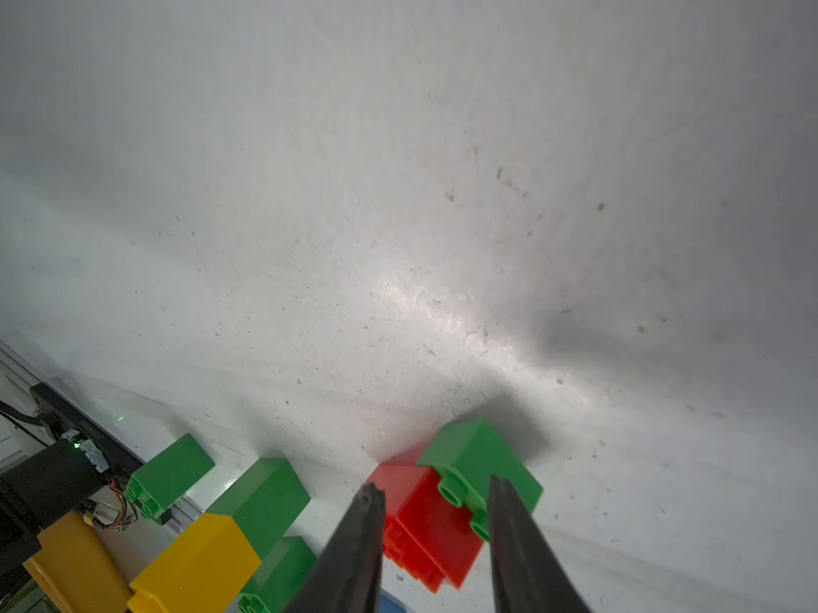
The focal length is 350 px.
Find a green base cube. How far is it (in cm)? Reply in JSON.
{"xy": [282, 573], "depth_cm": 23.0}
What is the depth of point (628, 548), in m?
0.129
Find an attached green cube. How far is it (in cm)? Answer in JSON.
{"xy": [466, 454], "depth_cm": 11.8}
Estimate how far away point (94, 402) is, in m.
0.321
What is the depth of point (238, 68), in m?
0.118
